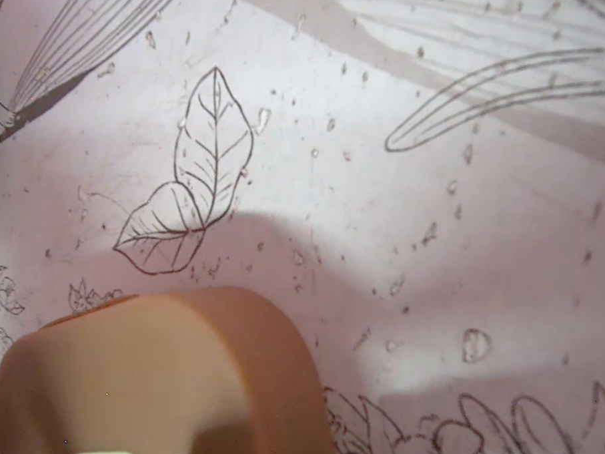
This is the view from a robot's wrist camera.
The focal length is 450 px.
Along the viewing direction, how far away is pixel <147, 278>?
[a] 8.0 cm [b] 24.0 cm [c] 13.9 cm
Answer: c
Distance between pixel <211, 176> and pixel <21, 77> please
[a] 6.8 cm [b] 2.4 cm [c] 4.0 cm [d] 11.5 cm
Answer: d
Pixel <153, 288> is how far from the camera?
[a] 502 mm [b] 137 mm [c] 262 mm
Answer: b
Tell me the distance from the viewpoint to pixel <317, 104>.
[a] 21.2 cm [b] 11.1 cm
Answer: b
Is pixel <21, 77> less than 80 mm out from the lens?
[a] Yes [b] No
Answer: b
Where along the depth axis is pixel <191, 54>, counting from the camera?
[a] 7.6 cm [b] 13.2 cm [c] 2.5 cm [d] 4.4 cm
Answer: b
